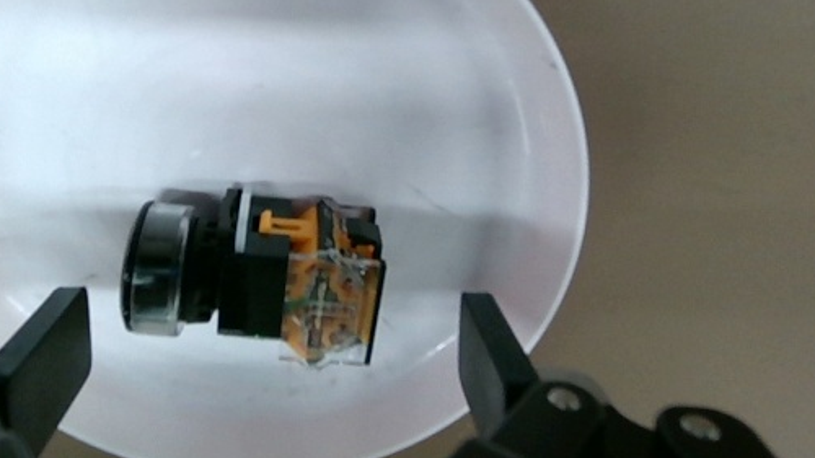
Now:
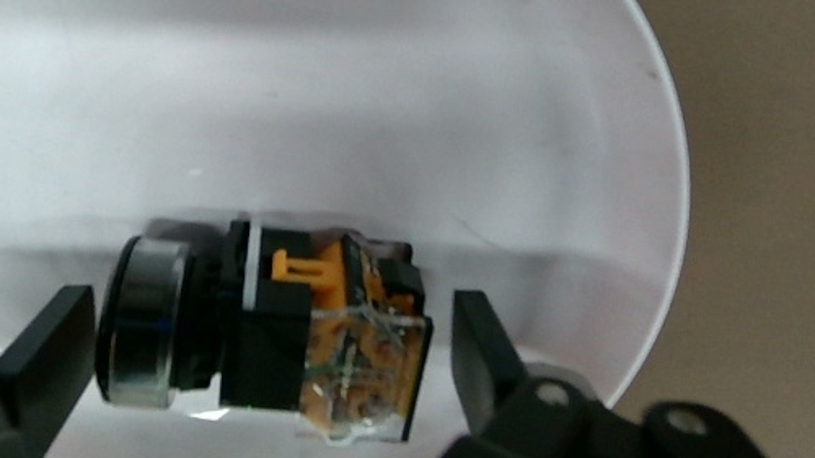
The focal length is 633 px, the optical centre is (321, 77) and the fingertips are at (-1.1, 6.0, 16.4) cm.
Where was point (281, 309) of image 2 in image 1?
[265, 253]
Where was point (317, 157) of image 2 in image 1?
[296, 136]
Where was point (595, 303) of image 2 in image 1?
[523, 255]
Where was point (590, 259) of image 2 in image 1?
[518, 218]
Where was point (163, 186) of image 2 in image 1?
[172, 160]
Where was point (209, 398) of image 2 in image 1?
[210, 328]
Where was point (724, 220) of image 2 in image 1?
[630, 188]
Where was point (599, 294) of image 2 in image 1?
[525, 247]
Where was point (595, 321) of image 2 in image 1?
[524, 270]
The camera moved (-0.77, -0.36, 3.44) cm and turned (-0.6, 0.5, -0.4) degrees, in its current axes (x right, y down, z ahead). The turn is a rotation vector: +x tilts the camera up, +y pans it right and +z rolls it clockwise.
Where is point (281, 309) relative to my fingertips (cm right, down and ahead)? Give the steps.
Match in image 1: (265, 253)
Lens distortion: small
Corrected for the turn = (265, 253) rotated by (0.6, -0.5, 0.4) degrees = (258, 246)
Disparity in y = 246 - 309 = -63 px
Pixels from centre = 246 - 77 = 169 px
Depth = (focal length * move down - pixels from centre * move ahead) / disparity = (633 * (-0.36) - 169 * 3.44) / (-63) = (-227.88 - 581.36) / (-63) = -809.24 / (-63) = 12.8 cm
Right of the camera = (x - centre x) * depth / focal length = (281 - 321) * 12.8 / 633 = -0.8 cm
Down from the camera = (y - centre y) * depth / focal length = (309 - 77) * 12.8 / 633 = 4.7 cm
Offset = (right, down, depth) - fingertips = (-0.8, 4.7, 12.8) - (-1.1, 6.0, 16.4) = (0.3, -1.3, -3.6) cm
Would the fingertips close on that exact spot? maybe
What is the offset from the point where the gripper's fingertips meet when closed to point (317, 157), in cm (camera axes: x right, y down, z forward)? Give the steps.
Match in image 1: (296, 136)
Lens distortion: small
Corrected for the turn = (296, 136) rotated by (0.6, -0.5, 0.4) degrees = (290, 129)
Disparity in y = 129 - 157 = -28 px
Pixels from centre = 129 - 77 = 52 px
Depth = (focal length * move down - pixels from centre * move ahead) / disparity = (633 * (-0.36) - 52 * 3.44) / (-28) = (-227.88 - 178.88) / (-28) = -406.76 / (-28) = 14.5 cm
Right of the camera = (x - centre x) * depth / focal length = (317 - 321) * 14.5 / 633 = -0.1 cm
Down from the camera = (y - centre y) * depth / focal length = (157 - 77) * 14.5 / 633 = 1.8 cm
Offset = (right, down, depth) - fingertips = (-0.1, 1.8, 14.5) - (-1.1, 6.0, 16.4) = (1.0, -4.2, -1.9) cm
Would the fingertips close on that exact spot? no
